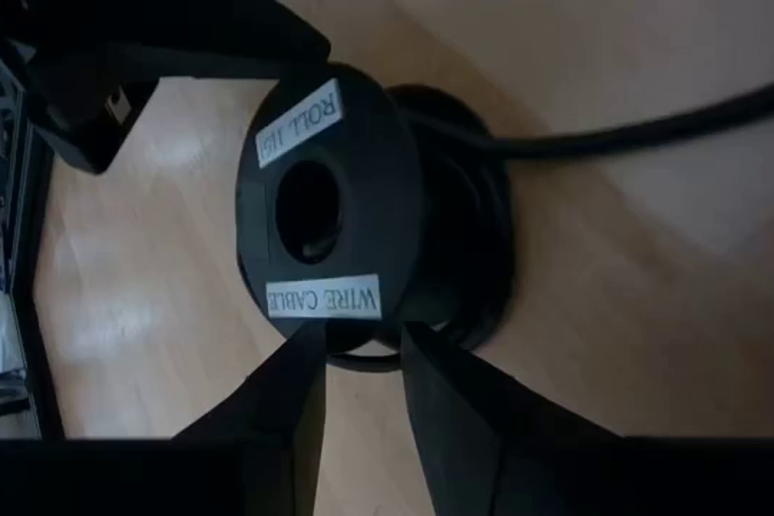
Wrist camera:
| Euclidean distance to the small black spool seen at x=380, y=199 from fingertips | 3.4 centimeters |
